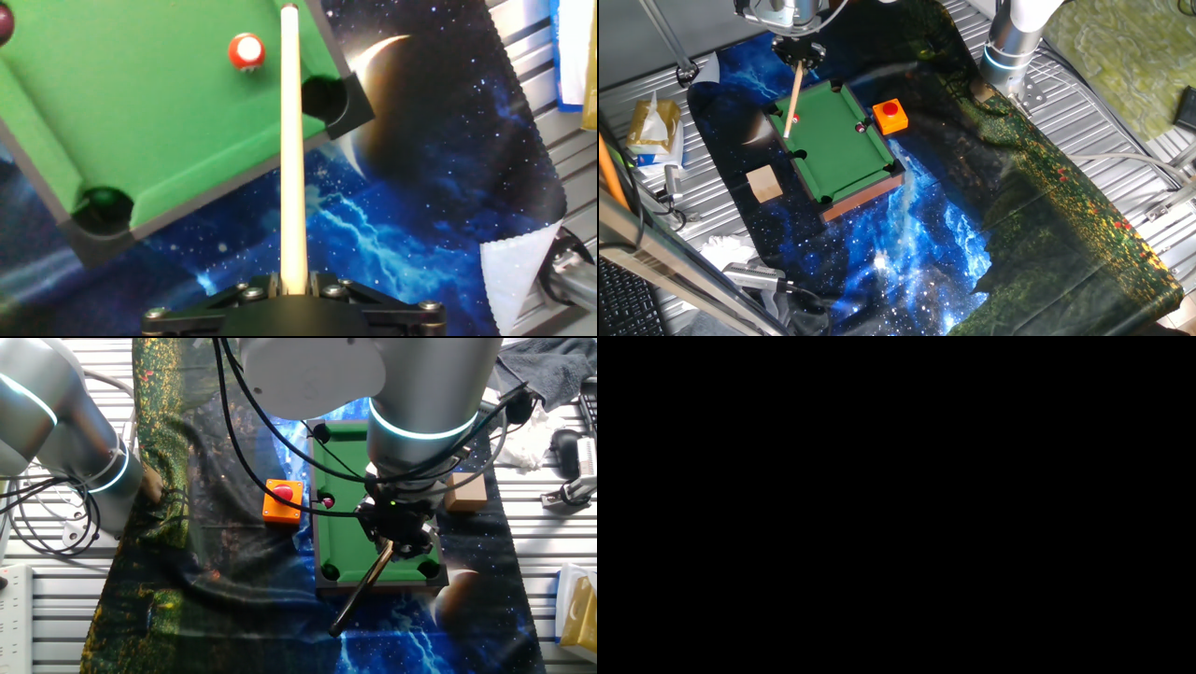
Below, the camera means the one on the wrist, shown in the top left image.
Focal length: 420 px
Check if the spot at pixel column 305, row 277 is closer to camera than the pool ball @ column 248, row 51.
Yes
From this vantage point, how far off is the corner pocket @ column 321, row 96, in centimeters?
About 32.7 centimetres from the camera.
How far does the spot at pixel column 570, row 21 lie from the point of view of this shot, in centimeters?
38.6 centimetres.
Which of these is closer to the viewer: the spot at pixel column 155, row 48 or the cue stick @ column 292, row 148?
Pretty sure it's the cue stick @ column 292, row 148.
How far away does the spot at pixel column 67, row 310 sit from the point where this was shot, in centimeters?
Depth: 35.5 centimetres.
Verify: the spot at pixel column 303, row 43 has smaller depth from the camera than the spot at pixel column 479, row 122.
Yes
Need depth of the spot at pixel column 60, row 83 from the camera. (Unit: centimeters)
The depth is 28.2 centimetres.
